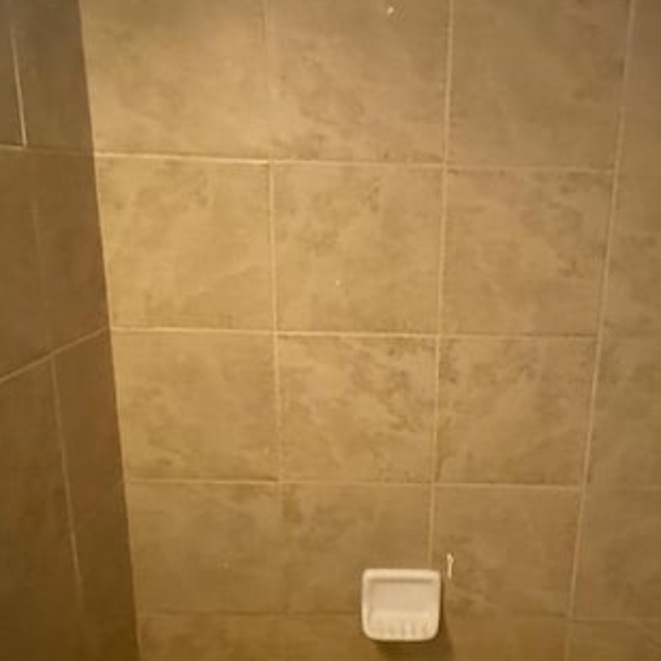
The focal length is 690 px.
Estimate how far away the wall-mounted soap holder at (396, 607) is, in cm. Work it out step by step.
Edges: (359, 607), (442, 607)
Physical size ~ 14.4 cm
Size in the image = 442 - 359 = 83 px
Distance = focal length * physical size / size in the image = 690 * 14.4 / 83 = 119.7 cm
